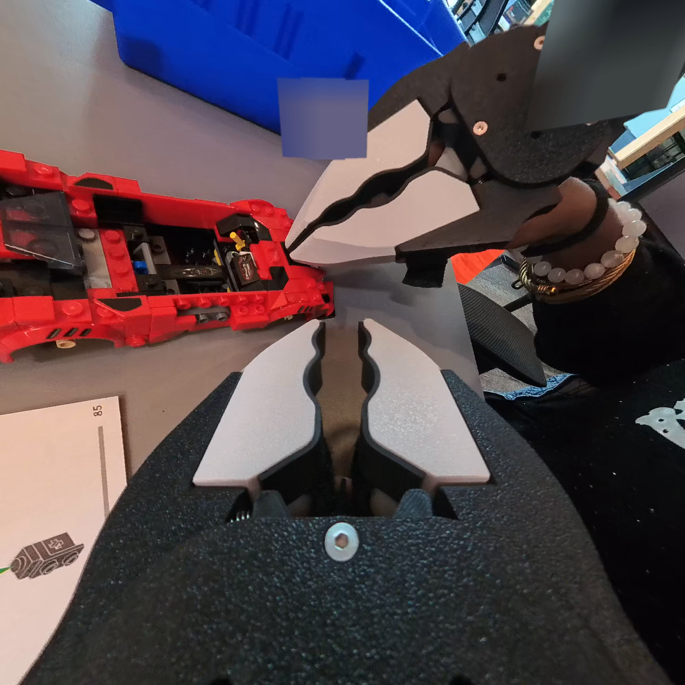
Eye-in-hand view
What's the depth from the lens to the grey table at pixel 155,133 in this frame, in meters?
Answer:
0.172 m
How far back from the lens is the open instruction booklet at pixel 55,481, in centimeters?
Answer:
9.3 cm
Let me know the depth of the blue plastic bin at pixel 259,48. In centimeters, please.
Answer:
18.0 cm
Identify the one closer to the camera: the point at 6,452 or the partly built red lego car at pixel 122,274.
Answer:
the point at 6,452
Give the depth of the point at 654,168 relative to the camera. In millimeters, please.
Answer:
3422 mm
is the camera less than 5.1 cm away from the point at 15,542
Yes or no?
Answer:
no
